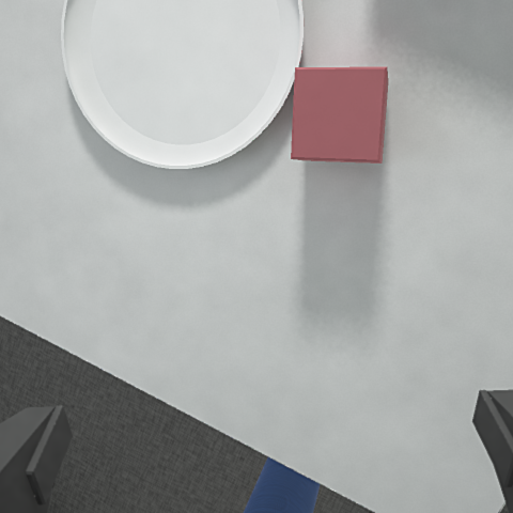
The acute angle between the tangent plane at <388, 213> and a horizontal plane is 0 deg.
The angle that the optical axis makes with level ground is 72 deg.
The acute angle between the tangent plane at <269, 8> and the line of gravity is 90 deg.
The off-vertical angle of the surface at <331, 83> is 90 deg.
